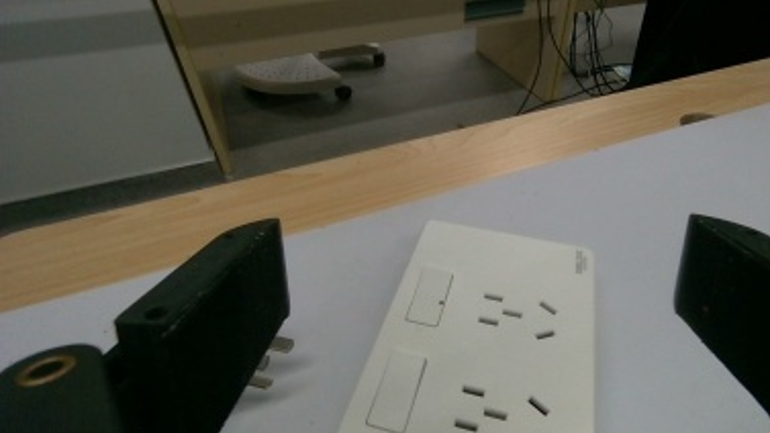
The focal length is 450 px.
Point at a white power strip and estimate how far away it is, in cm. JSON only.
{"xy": [476, 385], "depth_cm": 16.2}
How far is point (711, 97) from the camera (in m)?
0.431
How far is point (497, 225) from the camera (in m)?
0.263
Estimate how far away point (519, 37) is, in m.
1.670
